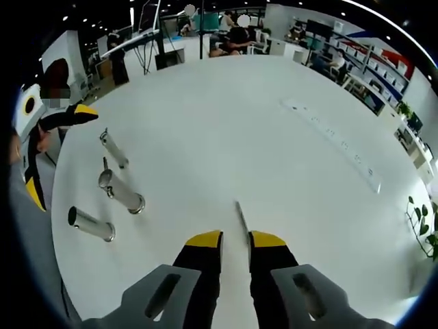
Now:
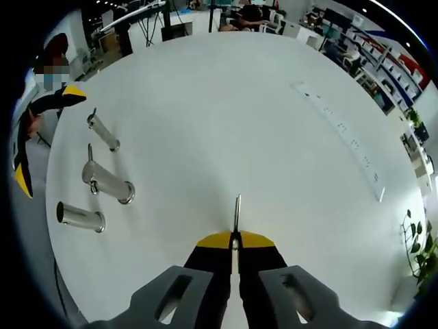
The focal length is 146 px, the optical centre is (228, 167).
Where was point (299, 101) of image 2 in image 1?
[288, 115]
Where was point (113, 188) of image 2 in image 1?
[125, 197]
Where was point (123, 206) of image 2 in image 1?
[133, 216]
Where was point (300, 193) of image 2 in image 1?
[296, 194]
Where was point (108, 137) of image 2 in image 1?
[118, 155]
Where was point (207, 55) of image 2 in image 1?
[201, 81]
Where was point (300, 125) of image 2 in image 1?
[290, 135]
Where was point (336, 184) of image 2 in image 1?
[330, 183]
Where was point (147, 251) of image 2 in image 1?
[157, 258]
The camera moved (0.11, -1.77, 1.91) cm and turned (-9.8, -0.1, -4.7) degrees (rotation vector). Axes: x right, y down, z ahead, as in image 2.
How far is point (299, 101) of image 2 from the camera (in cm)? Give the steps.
Same point in image 1: (288, 115)
Lens distortion: too large to triangulate
Depth ≈ 22.2 cm
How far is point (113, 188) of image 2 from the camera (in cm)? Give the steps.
Same point in image 1: (125, 197)
Lens distortion: too large to triangulate
Depth ≈ 10.0 cm
